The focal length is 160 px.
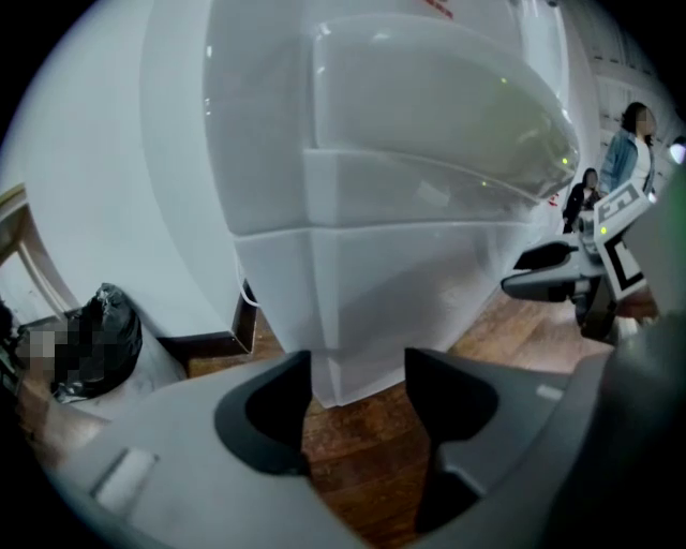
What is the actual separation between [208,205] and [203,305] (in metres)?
0.218

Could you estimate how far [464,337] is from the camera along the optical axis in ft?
1.329

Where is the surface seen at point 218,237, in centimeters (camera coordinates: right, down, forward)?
(-30.1, -8.3, 32.0)

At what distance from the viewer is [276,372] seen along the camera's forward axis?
7.6 cm

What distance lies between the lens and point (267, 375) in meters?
0.071

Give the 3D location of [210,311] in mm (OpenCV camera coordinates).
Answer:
(-268, 78, 262)

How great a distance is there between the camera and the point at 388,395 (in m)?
0.298

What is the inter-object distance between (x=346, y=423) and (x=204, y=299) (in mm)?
369

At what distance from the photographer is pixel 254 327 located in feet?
1.348

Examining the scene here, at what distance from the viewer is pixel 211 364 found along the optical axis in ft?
1.023

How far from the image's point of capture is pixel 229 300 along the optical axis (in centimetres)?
33.5

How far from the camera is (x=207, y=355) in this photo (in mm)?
310

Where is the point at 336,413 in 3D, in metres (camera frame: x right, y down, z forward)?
(-0.019, 0.289, 0.268)

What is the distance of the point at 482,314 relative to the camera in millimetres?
467

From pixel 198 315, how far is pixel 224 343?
9.3 centimetres
